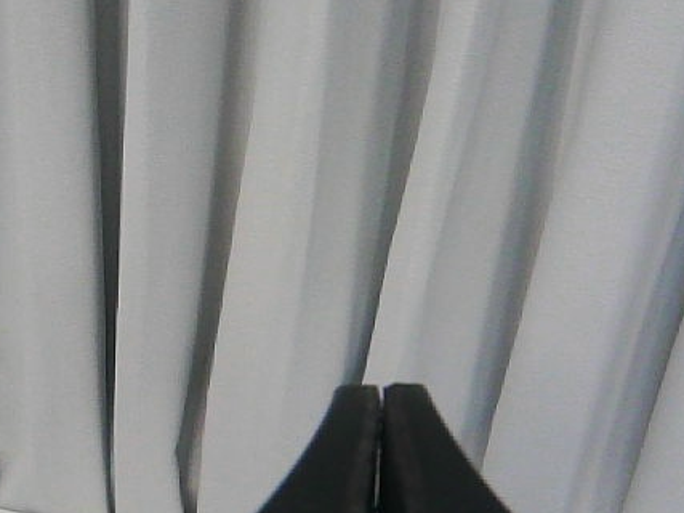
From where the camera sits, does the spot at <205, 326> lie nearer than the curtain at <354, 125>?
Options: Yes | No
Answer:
No
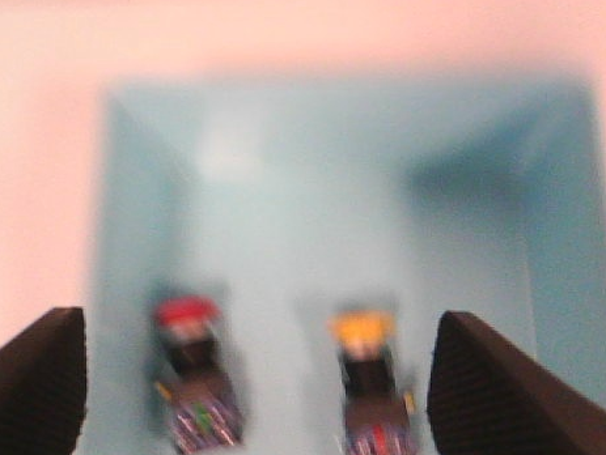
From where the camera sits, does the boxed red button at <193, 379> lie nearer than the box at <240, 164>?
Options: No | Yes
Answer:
Yes
